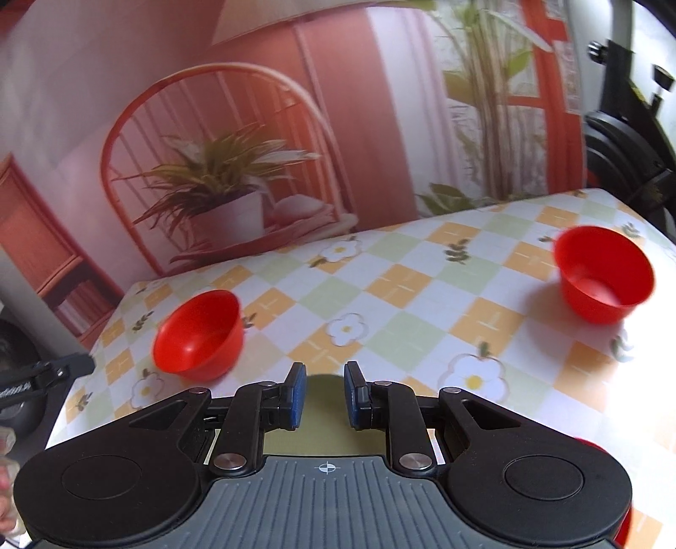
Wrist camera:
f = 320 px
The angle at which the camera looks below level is 37 degrees.
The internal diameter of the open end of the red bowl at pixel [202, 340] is 10.6 centimeters.
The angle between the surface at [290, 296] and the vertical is 90 degrees.
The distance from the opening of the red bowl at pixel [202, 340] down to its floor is 4.8 centimeters.
